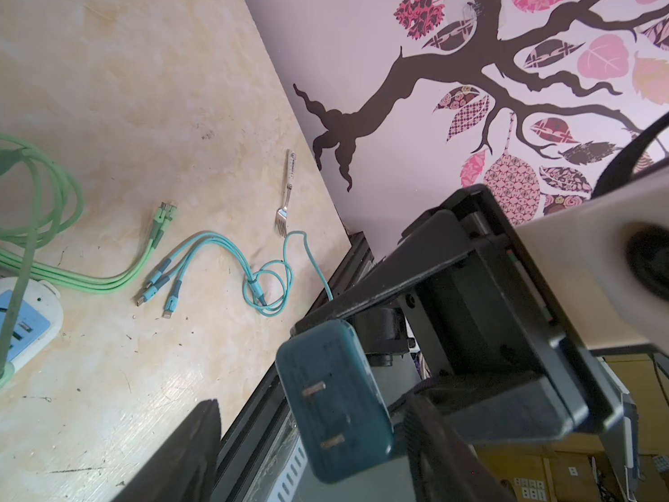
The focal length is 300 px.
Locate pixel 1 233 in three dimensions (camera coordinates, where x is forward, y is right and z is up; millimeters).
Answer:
(161, -196, 9)

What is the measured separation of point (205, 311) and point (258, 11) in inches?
24.14

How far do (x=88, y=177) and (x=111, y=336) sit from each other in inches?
5.46

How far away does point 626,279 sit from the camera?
90mm

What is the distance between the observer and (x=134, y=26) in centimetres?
33.7

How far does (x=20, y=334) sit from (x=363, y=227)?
0.641 meters

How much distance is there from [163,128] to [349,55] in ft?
1.372

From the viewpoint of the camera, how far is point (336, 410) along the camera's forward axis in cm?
9.3

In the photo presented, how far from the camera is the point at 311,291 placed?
52.3cm

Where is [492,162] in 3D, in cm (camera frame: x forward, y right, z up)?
(59.9, 29.7, 15.8)

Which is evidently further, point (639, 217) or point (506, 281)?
point (506, 281)

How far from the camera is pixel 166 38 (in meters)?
0.372

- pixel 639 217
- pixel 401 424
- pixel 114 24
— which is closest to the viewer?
pixel 639 217

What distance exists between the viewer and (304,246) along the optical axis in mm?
536

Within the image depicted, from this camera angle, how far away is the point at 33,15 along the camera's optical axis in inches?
9.85

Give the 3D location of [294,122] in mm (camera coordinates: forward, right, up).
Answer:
(606, -83, 245)

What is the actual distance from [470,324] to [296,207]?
429 millimetres

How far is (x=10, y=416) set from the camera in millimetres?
191

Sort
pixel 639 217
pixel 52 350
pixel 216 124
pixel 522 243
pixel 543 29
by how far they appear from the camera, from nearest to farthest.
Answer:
pixel 639 217
pixel 522 243
pixel 52 350
pixel 216 124
pixel 543 29

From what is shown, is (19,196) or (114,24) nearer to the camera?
(19,196)

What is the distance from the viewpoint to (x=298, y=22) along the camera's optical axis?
606 millimetres

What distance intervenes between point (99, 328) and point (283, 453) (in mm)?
258

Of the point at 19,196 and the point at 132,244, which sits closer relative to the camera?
the point at 19,196
